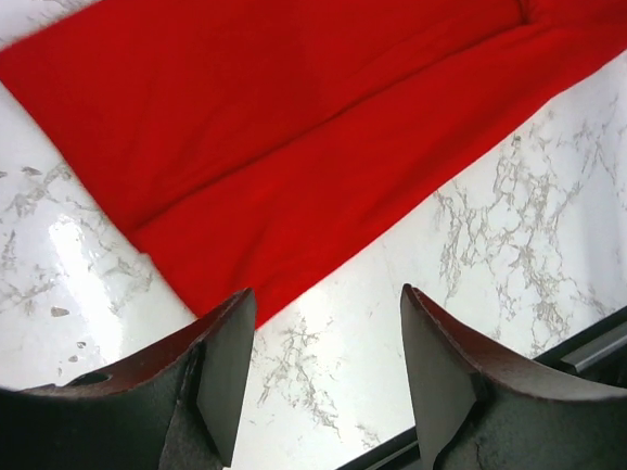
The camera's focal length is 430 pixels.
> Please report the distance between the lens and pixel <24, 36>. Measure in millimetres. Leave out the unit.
258
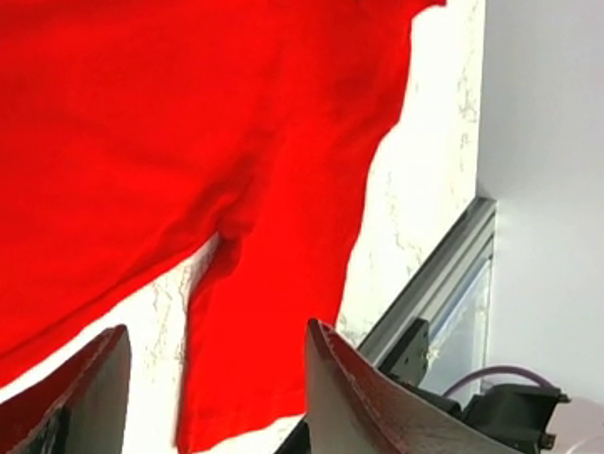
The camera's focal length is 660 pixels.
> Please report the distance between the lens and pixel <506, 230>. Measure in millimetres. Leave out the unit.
781
